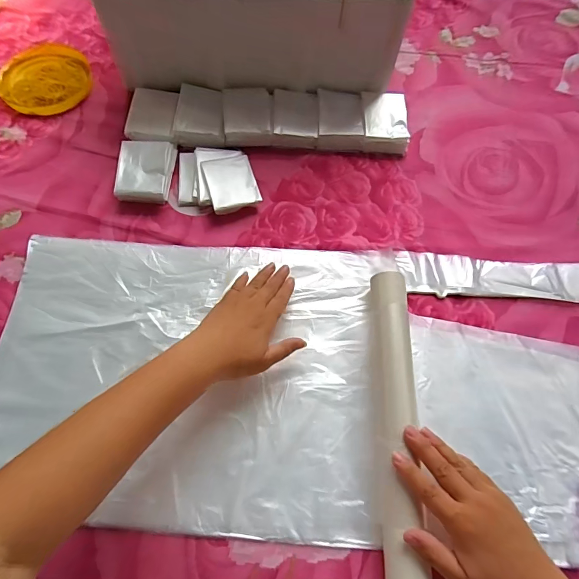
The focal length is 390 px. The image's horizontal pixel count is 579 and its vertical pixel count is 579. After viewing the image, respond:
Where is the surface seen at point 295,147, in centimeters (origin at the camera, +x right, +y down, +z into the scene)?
(0.8, -19.7, 56.0)

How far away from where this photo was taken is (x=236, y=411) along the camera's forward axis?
40.6cm

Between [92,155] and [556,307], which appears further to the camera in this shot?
[92,155]

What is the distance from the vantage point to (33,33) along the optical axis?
0.644 meters

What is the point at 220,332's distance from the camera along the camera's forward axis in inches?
14.54

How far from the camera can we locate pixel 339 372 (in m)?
0.426

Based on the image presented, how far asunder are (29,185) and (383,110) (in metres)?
0.497

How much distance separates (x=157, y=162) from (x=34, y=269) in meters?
0.202

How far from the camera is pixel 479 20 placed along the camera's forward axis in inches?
26.96

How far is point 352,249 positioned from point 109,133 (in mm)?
389

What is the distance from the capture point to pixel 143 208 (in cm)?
51.8

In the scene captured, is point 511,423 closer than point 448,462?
No

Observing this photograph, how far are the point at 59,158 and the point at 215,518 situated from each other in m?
0.501

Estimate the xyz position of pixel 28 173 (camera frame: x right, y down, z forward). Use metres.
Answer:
(-0.358, -0.157, 0.535)

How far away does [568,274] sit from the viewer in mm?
483

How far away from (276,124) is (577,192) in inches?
16.38

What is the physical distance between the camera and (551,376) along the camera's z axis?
0.432m

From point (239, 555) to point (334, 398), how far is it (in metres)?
0.175

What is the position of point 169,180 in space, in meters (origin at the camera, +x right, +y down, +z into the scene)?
(-0.161, -0.143, 0.524)

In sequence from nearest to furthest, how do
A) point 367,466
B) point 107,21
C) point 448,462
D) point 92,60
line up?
point 448,462
point 367,466
point 107,21
point 92,60

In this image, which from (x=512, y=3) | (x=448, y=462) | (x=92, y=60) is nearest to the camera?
(x=448, y=462)

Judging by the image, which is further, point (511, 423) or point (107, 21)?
point (107, 21)

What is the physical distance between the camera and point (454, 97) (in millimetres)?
616
